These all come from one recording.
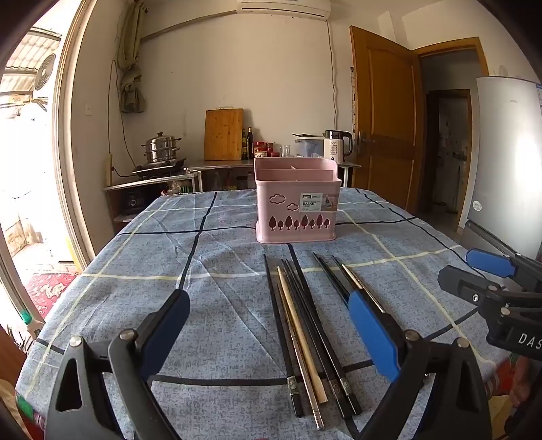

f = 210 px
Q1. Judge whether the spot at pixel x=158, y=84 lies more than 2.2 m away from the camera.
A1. Nope.

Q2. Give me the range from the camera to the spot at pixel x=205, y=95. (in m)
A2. About 1.41 m.

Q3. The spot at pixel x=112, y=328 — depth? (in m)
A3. About 0.17 m.

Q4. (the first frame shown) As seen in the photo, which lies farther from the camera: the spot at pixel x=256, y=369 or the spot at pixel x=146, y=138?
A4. The spot at pixel x=146, y=138.

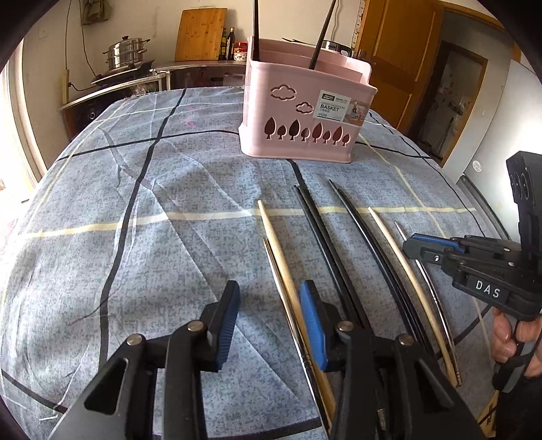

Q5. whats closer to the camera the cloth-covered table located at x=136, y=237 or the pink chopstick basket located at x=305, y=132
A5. The cloth-covered table.

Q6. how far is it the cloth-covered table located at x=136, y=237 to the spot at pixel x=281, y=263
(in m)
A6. About 0.11 m.

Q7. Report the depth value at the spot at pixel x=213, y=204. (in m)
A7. About 0.17 m.

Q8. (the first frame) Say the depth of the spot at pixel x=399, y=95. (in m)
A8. About 1.21 m.

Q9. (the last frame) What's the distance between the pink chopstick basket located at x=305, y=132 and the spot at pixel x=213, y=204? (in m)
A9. About 0.14 m.

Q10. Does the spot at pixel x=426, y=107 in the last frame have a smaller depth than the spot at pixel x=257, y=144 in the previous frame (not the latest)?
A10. Nope.

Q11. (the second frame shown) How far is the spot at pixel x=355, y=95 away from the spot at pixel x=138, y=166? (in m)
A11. About 0.25 m.

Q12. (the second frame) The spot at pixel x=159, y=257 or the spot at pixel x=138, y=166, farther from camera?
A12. The spot at pixel x=138, y=166.

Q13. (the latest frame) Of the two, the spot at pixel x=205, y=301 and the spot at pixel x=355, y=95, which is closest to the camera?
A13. The spot at pixel x=205, y=301.

